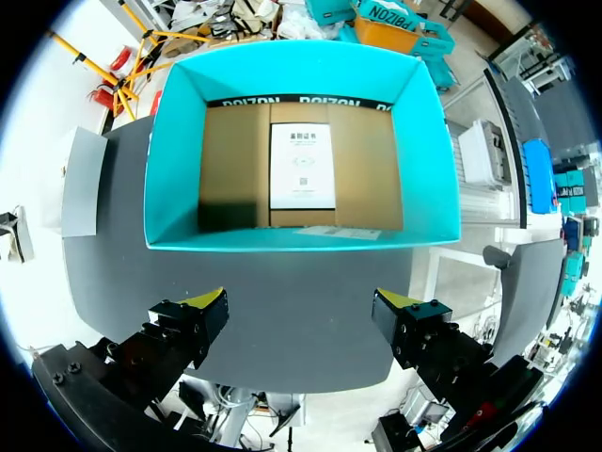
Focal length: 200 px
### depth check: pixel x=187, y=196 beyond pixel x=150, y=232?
Yes

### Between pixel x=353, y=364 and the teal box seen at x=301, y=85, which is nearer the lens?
The teal box seen at x=301, y=85

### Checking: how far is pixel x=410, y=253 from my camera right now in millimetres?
353 millimeters

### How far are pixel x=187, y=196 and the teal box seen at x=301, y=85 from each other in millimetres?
274 millimeters

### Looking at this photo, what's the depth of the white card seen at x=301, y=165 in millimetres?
345 millimeters

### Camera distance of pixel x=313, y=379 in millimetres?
356 millimeters

